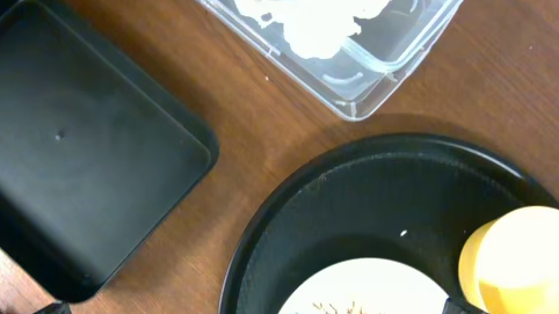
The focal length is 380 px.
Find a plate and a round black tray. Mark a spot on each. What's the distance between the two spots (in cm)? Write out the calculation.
Plate: at (379, 285), depth ≈ 34.5 cm
Round black tray: at (392, 197), depth ≈ 36.5 cm
Difference in the image plane ≈ 8.3 cm
Depth difference = 36.5 − 34.5 = 2.0 cm
Straight-line distance = √(difference in the image plane² + depth difference²) = √(8.3² + 2.0²) = 8.5 cm
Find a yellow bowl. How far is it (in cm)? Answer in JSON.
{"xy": [534, 268], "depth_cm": 35.2}
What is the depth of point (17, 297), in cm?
33.1
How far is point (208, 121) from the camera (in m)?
0.365
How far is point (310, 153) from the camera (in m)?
0.368
